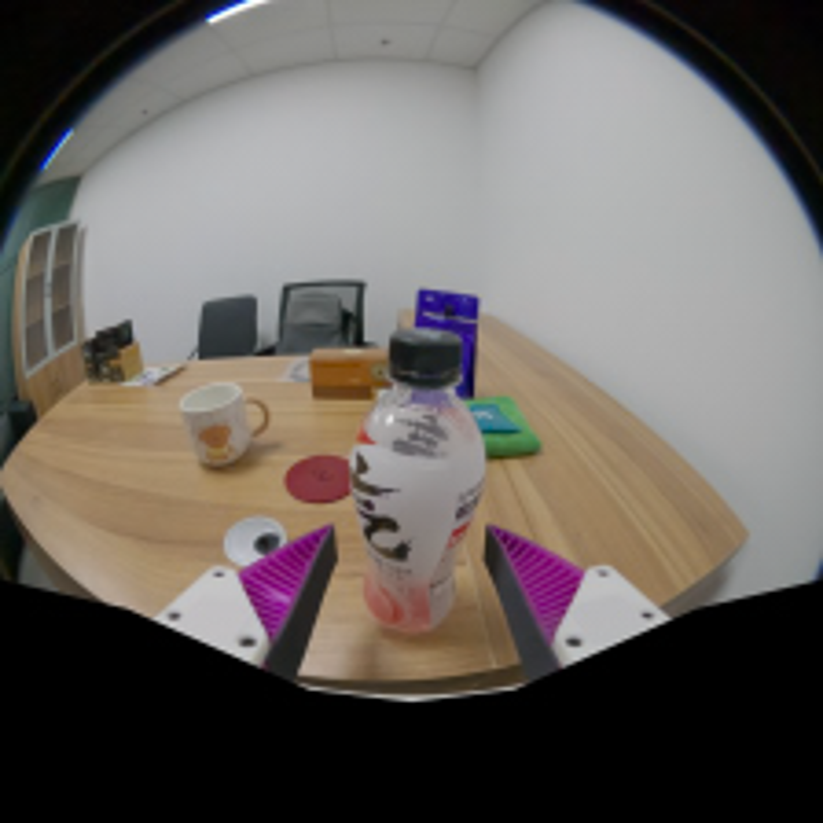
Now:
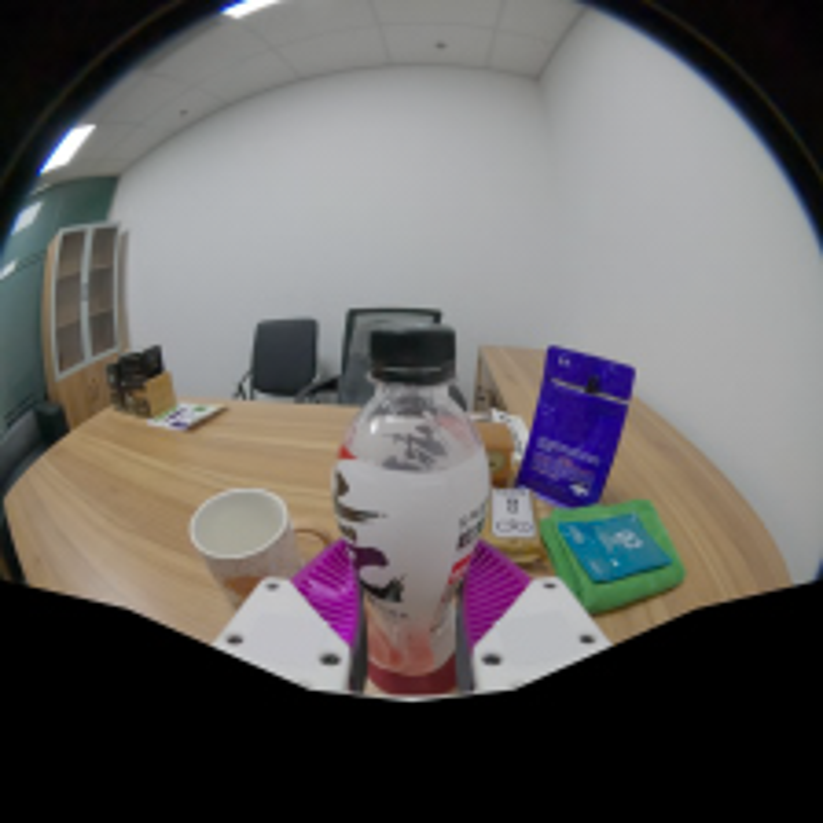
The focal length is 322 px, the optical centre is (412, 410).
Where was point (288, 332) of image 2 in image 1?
[230, 309]
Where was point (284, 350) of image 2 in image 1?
[227, 325]
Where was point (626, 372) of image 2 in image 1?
[473, 301]
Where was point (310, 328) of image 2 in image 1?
[250, 304]
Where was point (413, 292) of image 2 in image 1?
[341, 266]
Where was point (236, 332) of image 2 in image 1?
[184, 313]
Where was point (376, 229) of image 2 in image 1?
[309, 211]
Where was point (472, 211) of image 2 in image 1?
[396, 191]
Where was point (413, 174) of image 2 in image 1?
[344, 160]
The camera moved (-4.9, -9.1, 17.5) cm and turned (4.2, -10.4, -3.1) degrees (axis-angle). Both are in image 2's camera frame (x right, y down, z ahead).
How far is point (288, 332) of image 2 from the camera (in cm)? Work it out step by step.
In image 1: (230, 309)
Lens distortion: too large to triangulate
Depth ~ 150.5 cm
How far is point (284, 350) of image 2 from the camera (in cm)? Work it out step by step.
In image 1: (227, 325)
Lens distortion: too large to triangulate
Depth ~ 151.7 cm
